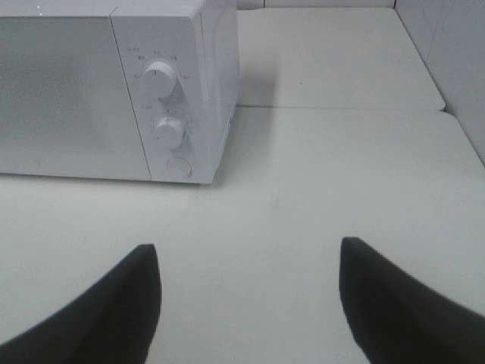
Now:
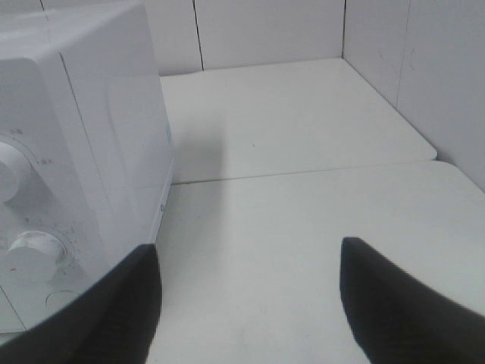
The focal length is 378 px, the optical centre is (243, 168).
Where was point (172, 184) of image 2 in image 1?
[237, 106]
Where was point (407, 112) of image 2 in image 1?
[432, 68]
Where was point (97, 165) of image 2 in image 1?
[207, 83]
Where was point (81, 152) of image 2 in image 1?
[203, 74]
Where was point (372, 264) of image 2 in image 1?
on the gripper
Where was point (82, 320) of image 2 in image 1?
on the gripper
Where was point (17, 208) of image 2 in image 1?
[164, 103]
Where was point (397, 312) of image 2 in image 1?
on the gripper
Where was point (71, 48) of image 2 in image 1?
[206, 10]
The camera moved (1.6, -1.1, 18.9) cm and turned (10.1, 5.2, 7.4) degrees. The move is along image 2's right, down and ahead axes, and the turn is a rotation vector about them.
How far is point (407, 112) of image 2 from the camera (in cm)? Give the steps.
Same point in image 1: (432, 68)
Lens distortion: small
Without the rotation = (432, 68) rotated by (-10.1, -5.2, -7.4) degrees = (376, 120)
Disparity in x = 376 − 407 = -31 px
Pixels from centre = 376 − 243 = 133 px
Depth = (focal length × move right − pixels from centre × move ahead) ÷ disparity = (378 × 1.6 − 133 × 18.9) ÷ (-31) = (604.8 − 2513.7) ÷ (-31) = -1908.9 ÷ (-31) = 61.6 cm
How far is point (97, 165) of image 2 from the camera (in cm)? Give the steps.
Same point in image 1: (207, 83)
Lens distortion: small
Without the rotation = (207, 83) rotated by (-10.1, -5.2, -7.4) degrees = (167, 158)
Disparity in x = 167 − 97 = 70 px
Pixels from centre = 167 − 243 = -76 px
Depth = (focal length × move right − pixels from centre × move ahead) ÷ disparity = (378 × 1.6 − (-76) × 18.9) ÷ 70 = (604.8 − (-1436.4)) ÷ 70 = 2041.2 ÷ 70 = 29.2 cm
